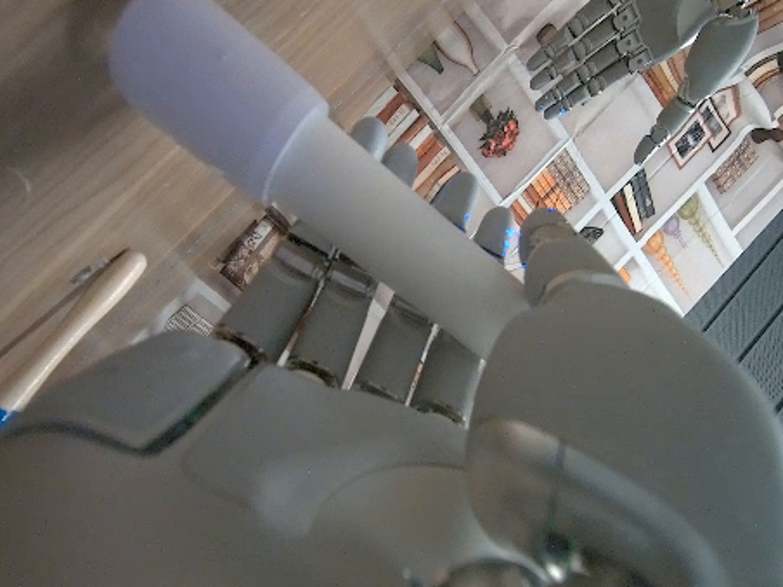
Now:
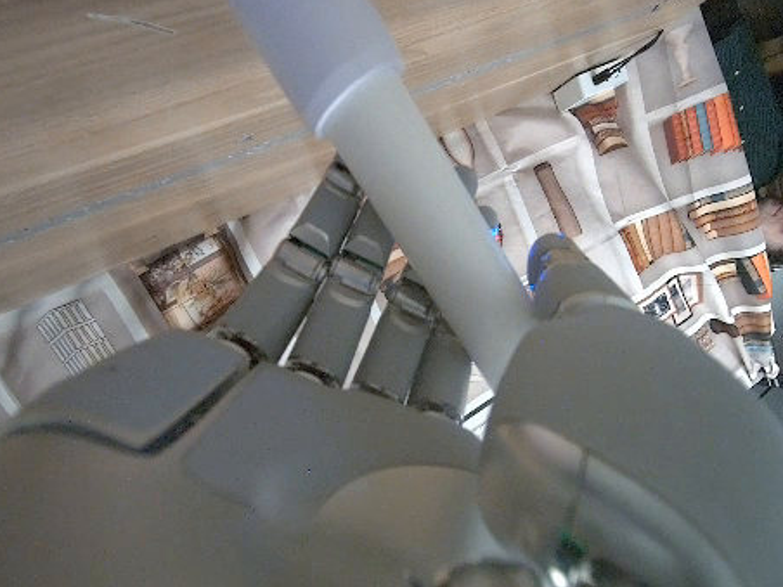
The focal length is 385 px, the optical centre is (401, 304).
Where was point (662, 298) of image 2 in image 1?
[695, 126]
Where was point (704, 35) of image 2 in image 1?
out of view
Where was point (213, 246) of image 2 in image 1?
[267, 227]
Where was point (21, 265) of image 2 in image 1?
[153, 301]
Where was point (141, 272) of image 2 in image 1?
[220, 268]
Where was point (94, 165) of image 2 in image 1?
[197, 225]
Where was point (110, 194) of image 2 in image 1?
[203, 234]
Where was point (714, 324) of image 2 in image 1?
[756, 134]
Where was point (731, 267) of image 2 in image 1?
[772, 64]
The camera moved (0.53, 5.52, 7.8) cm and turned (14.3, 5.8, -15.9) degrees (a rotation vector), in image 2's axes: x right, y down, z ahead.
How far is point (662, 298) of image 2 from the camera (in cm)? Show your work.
In image 1: (695, 126)
Lens distortion: small, but non-square pixels can throw off triangulation
Depth ~ 90.2 cm
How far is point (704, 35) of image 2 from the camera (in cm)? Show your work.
In image 1: out of view, so can't triangulate
Depth ~ 84.6 cm
